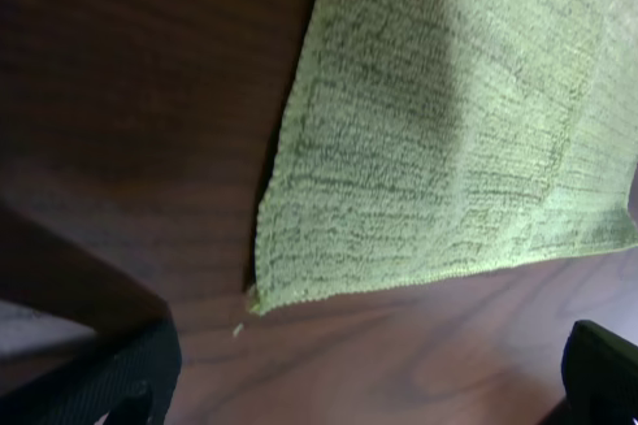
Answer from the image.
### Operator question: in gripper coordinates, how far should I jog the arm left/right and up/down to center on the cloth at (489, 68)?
right: 4.4 centimetres, up: 4.6 centimetres

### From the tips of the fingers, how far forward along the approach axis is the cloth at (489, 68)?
8.2 centimetres

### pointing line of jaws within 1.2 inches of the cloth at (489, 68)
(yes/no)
no

